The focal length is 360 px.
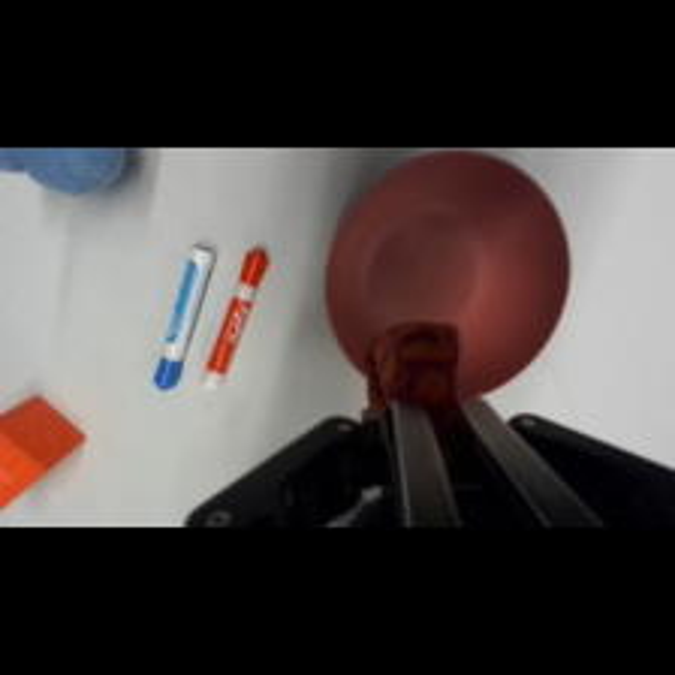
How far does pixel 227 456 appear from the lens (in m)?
0.344

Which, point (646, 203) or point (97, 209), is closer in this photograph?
point (97, 209)

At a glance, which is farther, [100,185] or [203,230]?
[203,230]

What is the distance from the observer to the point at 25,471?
0.278m

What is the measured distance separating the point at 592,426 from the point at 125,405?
0.448 m

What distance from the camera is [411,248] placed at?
1.012 ft

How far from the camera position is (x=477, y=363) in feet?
0.990

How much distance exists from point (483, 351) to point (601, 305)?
0.131 m

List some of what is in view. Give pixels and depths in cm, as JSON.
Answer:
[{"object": "blue marker", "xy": [185, 317], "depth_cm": 29.6}, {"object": "pink bowl", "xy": [453, 257], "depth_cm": 31.3}, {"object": "red marker", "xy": [236, 317], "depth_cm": 29.8}, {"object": "red ball", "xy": [414, 360], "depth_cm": 12.3}, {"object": "blue cloth", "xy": [67, 170], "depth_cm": 22.2}]

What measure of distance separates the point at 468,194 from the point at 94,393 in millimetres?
357

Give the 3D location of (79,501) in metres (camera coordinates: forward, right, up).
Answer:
(0.342, -0.243, -0.151)

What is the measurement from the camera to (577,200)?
0.313m

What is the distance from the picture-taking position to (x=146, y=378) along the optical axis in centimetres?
32.1

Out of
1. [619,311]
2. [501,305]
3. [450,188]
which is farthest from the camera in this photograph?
[619,311]

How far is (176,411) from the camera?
0.329 metres

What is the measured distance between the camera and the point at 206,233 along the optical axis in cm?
29.6

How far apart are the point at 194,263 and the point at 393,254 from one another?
0.161 metres

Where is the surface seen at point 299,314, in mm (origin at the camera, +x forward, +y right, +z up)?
(318, -34, 24)
